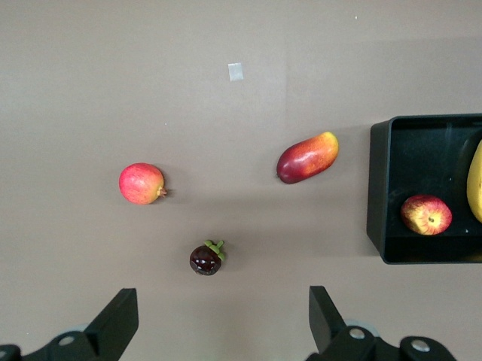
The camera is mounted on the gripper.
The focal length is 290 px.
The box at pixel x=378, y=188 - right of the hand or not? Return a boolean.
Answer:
True
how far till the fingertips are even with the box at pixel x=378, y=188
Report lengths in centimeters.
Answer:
34.2 centimeters
